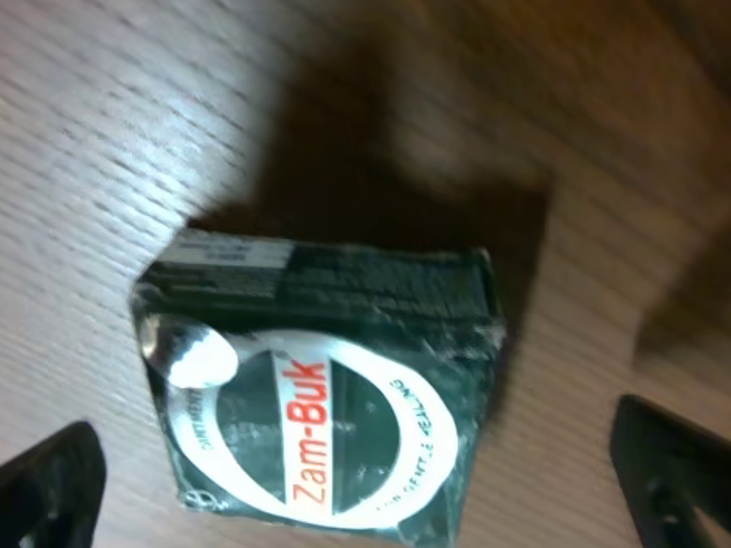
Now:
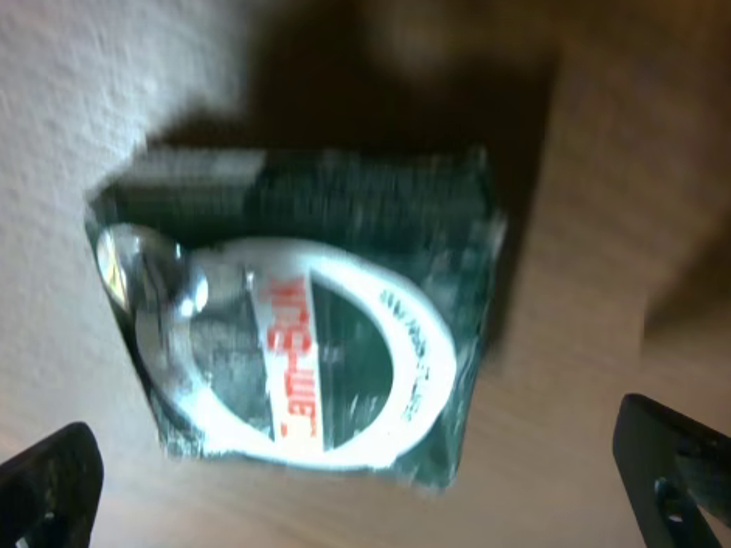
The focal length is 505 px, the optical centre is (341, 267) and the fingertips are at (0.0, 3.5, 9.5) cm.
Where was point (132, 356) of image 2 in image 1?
[160, 419]
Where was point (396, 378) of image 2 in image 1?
[402, 453]
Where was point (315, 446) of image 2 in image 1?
[324, 509]
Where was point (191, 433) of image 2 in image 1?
[208, 492]
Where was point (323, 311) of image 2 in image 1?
[340, 392]
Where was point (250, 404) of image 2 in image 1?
[266, 468]
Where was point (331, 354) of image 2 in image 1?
[344, 429]
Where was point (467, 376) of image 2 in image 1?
[468, 454]
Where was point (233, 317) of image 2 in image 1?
[257, 392]
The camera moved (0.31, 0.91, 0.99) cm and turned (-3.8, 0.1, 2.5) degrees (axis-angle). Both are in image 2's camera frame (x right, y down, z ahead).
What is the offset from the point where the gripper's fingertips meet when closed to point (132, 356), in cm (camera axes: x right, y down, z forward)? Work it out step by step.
In image 1: (160, 419)
Lens distortion: small
Without the rotation = (160, 419) rotated by (3.8, -0.1, -2.5) degrees = (168, 391)
Disparity in x = 168 - 132 = 36 px
Pixels from centre = 168 - 341 = -173 px
Depth = (focal length * move right - pixels from centre * move ahead) / disparity = (505 * 0.31 - (-173) * 0.99) / 36 = (156.55 - (-171.27)) / 36 = 327.82 / 36 = 9.1 cm
Right of the camera = (x - centre x) * depth / focal length = (132 - 341) * 9.1 / 505 = -3.8 cm
Down from the camera = (y - centre y) * depth / focal length = (356 - 267) * 9.1 / 505 = 1.6 cm
Offset = (right, down, depth) - fingertips = (-3.8, 1.6, 9.1) - (0.0, 3.5, 9.5) = (-3.8, -1.9, -0.4) cm
Between the fingers? no
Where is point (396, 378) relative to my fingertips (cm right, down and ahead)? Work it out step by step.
In image 1: (402, 453)
Lens distortion: small
Without the rotation = (402, 453) rotated by (3.8, -0.1, -2.5) degrees = (407, 413)
Disparity in y = 413 - 378 = 35 px
Pixels from centre = 413 - 267 = 146 px
Depth = (focal length * move down - pixels from centre * move ahead) / disparity = (505 * 0.91 - 146 * 0.99) / 35 = (459.55 - 144.54) / 35 = 315.01 / 35 = 9.0 cm
Right of the camera = (x - centre x) * depth / focal length = (396 - 341) * 9.0 / 505 = 1.0 cm
Down from the camera = (y - centre y) * depth / focal length = (378 - 267) * 9.0 / 505 = 2.0 cm
Offset = (right, down, depth) - fingertips = (1.0, 2.0, 9.0) - (0.0, 3.5, 9.5) = (1.0, -1.5, -0.5) cm
Between the fingers? maybe
